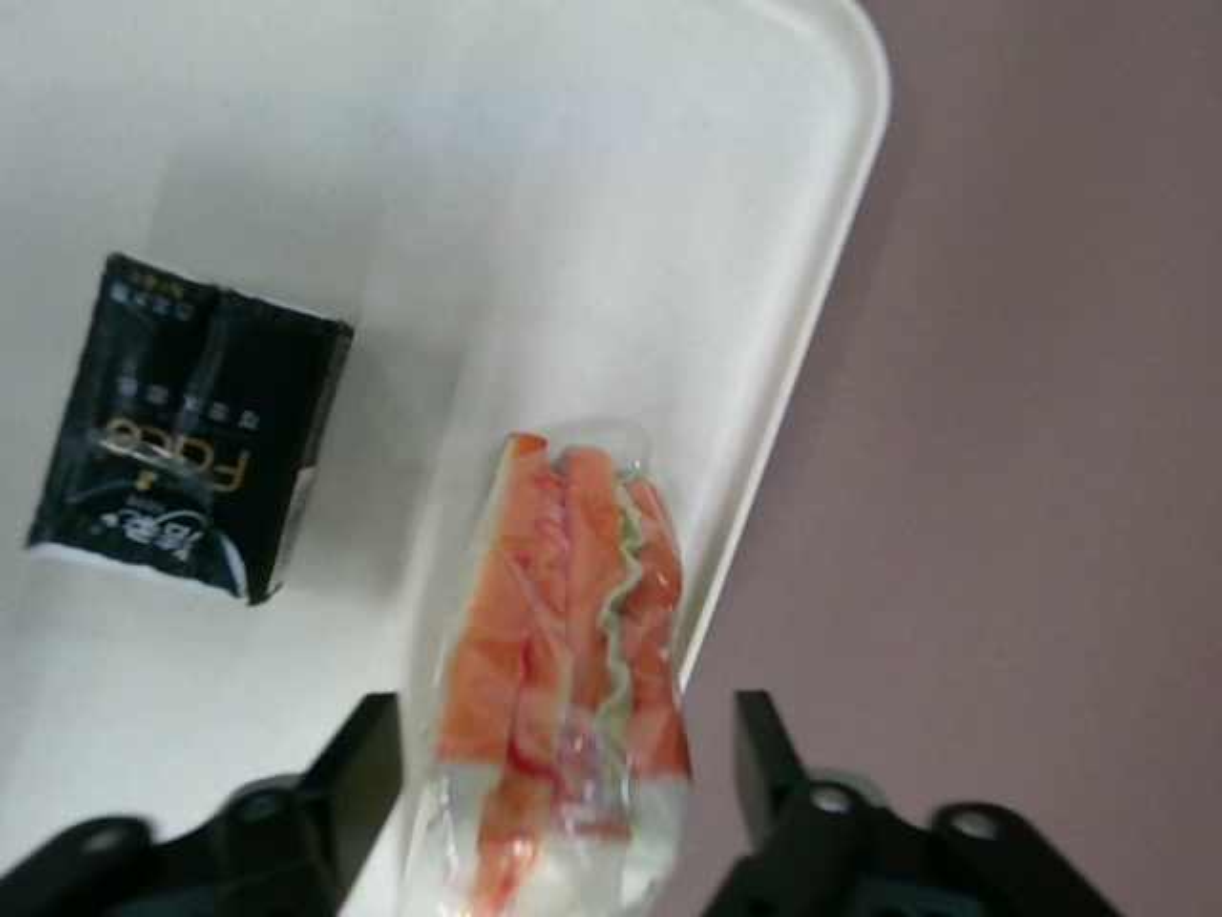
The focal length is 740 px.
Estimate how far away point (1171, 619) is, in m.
0.267
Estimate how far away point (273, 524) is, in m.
0.177
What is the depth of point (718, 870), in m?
0.238
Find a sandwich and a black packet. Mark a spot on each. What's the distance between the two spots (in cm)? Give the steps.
Sandwich: at (569, 669), depth ~ 15.8 cm
Black packet: at (188, 430), depth ~ 16.9 cm
Gap in the image plane ~ 10.3 cm
Depth gap = 16.9 - 15.8 = 1.1 cm
Distance = sqrt(gap in the image plane**2 + depth gap**2) = sqrt(10.3**2 + 1.1**2) = 10.4 cm
